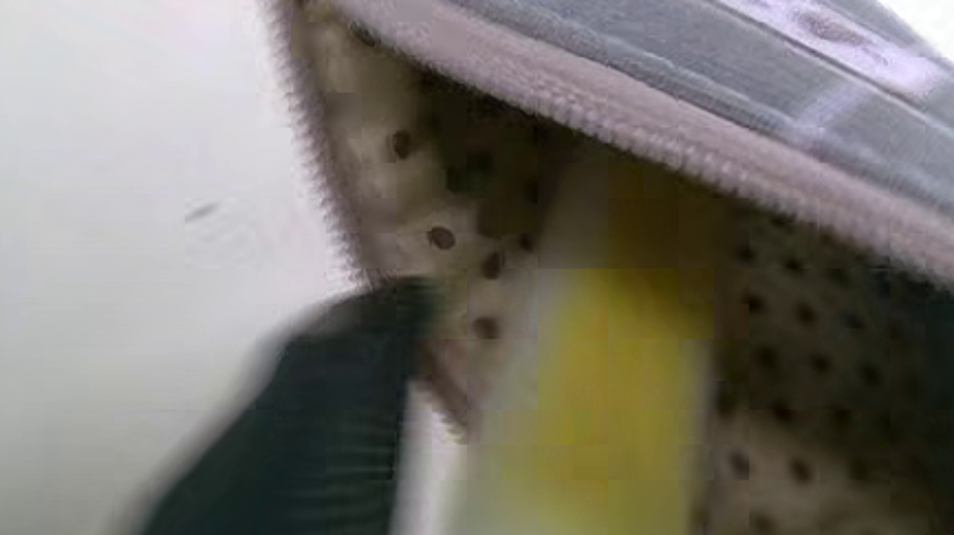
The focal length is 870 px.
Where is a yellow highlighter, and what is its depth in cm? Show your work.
Location: (580, 370)
Edge pixels: (501, 376), (702, 426)
Size in the image = √((702 - 501)² + (426 - 376)²) = 207 px
Real size ≈ 2.3 cm
Distance from the camera = focal length · real size / size in the image = 870 · 2.3 / 207 = 9.7 cm
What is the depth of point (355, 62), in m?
0.106
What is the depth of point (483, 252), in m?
0.110
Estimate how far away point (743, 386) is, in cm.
10.4
